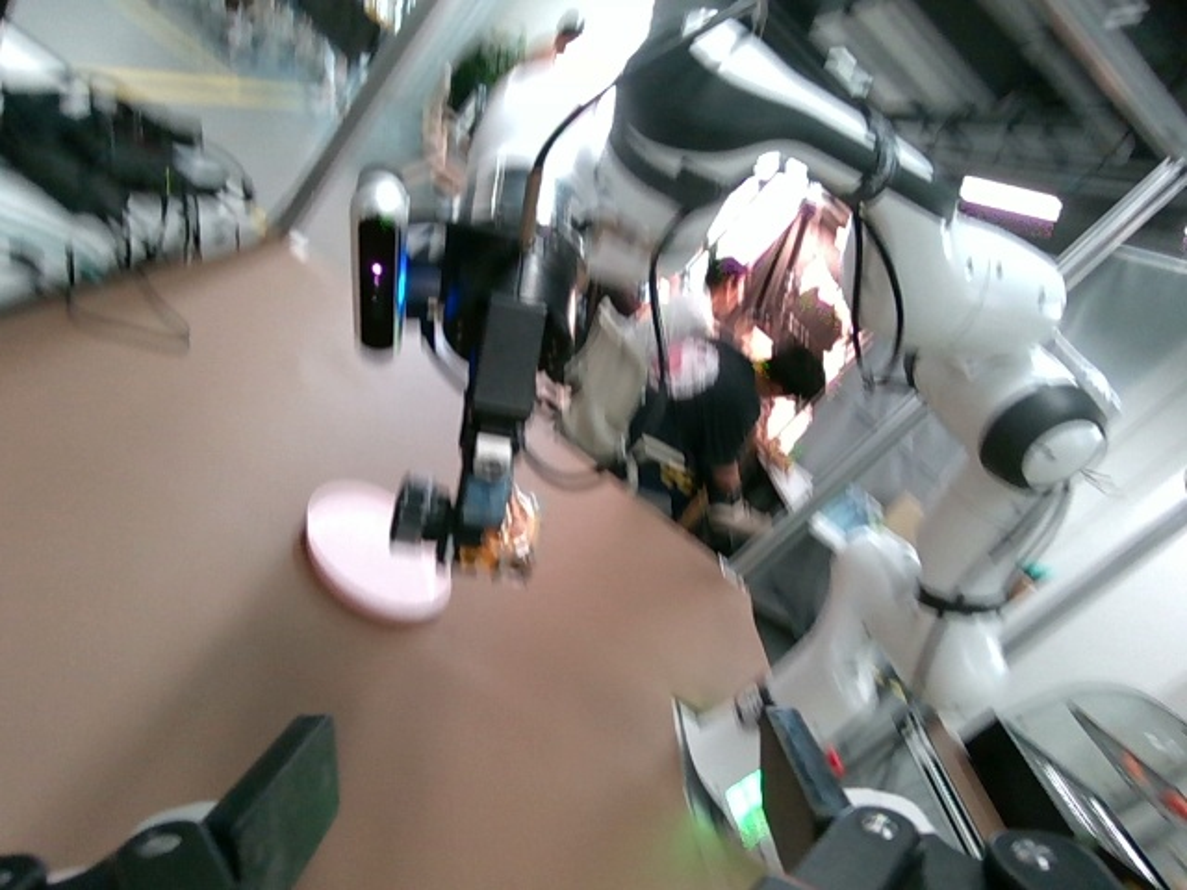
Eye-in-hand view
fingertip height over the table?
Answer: ~417 mm
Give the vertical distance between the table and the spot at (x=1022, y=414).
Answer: ~581 mm
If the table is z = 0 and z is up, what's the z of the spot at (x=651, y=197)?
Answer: ~511 mm
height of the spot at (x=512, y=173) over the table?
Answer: ~462 mm
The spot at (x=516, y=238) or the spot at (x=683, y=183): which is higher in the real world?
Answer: The spot at (x=683, y=183)
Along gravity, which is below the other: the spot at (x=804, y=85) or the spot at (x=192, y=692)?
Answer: The spot at (x=192, y=692)
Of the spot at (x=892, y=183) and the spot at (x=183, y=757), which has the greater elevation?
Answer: The spot at (x=892, y=183)
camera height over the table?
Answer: ~518 mm
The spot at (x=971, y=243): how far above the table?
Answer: ~642 mm
